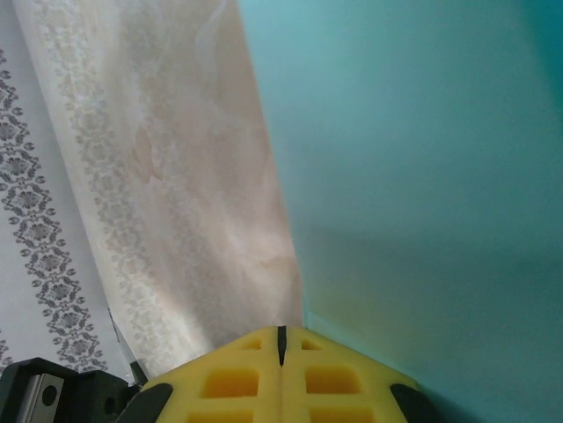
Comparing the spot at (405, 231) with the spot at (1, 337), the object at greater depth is the spot at (1, 337).
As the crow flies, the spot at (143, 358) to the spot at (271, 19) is 45.5 centimetres.
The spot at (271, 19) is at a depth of 7.0 centimetres.
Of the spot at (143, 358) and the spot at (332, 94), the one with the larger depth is the spot at (143, 358).
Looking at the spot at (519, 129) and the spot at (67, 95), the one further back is the spot at (67, 95).
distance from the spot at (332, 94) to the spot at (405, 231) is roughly 2.8 centimetres
